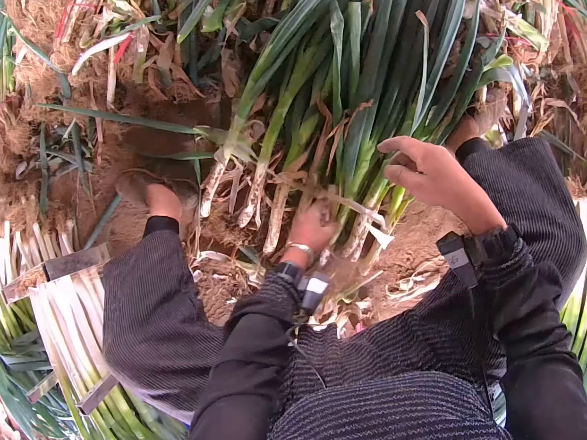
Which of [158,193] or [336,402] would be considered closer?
[336,402]

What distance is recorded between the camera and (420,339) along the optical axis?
37.8cm

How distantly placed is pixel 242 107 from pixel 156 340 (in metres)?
0.48

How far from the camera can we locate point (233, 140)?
617mm

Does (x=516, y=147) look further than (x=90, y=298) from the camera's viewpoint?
No

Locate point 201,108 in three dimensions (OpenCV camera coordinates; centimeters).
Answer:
(-24.5, -29.5, 70.3)

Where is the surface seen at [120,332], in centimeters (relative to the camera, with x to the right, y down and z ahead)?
(-28.2, 17.5, 38.2)

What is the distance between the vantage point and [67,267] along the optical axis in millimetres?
453

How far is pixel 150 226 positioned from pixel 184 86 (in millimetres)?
355

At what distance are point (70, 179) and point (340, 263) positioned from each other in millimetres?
900

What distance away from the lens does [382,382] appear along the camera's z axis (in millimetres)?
263

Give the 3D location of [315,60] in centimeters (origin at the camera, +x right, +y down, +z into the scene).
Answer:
(4.2, -33.4, 54.3)

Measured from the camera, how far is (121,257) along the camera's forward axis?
51.4 centimetres

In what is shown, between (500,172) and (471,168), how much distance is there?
6.5cm

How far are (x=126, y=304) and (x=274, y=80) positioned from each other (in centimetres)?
53.5

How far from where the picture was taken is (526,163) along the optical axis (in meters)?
0.35

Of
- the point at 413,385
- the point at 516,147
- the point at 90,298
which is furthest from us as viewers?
the point at 90,298

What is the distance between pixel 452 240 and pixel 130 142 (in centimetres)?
82.6

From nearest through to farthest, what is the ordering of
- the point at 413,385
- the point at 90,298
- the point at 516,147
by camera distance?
the point at 413,385 < the point at 516,147 < the point at 90,298

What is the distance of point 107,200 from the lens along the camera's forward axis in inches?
28.32

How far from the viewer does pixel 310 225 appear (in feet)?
1.73

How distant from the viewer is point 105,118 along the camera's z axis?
677 millimetres
